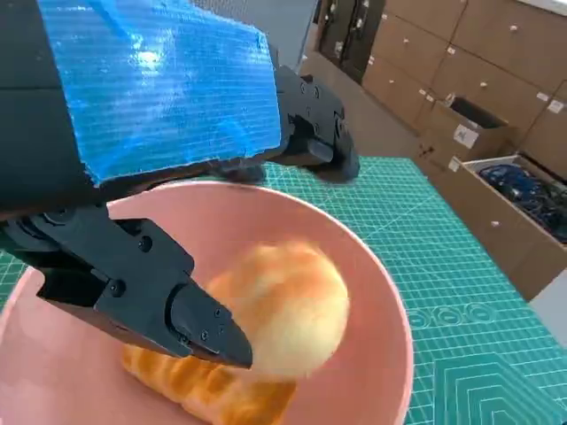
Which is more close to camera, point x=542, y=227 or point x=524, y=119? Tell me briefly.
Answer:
In the comparison between point x=542, y=227 and point x=524, y=119, the closer to the camera is point x=542, y=227.
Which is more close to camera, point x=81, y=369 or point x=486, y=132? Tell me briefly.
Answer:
In the comparison between point x=81, y=369 and point x=486, y=132, the closer to the camera is point x=81, y=369.
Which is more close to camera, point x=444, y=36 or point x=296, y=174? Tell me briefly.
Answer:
In the comparison between point x=444, y=36 and point x=296, y=174, the closer to the camera is point x=296, y=174.
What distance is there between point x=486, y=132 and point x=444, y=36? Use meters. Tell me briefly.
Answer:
Point x=486, y=132 and point x=444, y=36 are 0.58 m apart.
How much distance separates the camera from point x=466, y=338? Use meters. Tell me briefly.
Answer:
Point x=466, y=338 has a depth from the camera of 0.30 m.
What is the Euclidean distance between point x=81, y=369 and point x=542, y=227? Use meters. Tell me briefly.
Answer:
distance from point x=81, y=369 to point x=542, y=227 is roughly 1.47 m
